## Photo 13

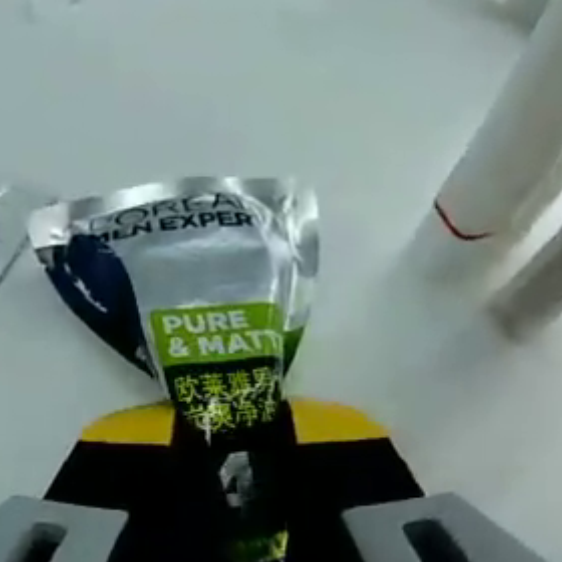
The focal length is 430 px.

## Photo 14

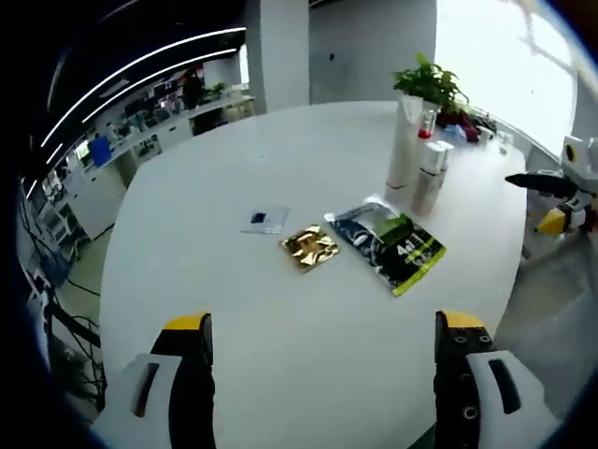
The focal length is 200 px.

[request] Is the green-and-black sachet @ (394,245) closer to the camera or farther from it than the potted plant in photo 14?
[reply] Closer.
